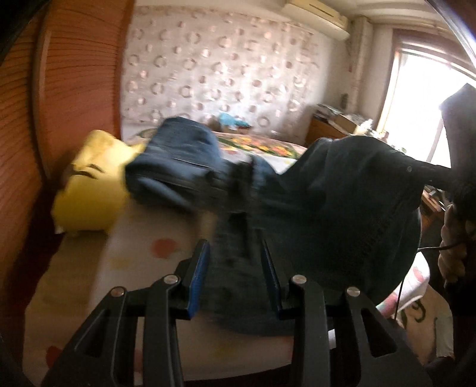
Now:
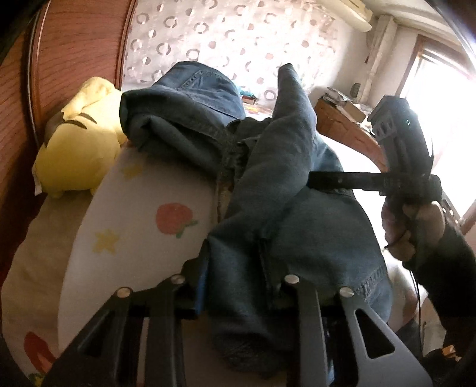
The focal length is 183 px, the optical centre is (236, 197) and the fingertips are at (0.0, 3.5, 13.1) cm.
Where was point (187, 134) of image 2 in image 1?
[172, 187]
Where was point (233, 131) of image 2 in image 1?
[208, 180]
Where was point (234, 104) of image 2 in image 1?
[208, 155]
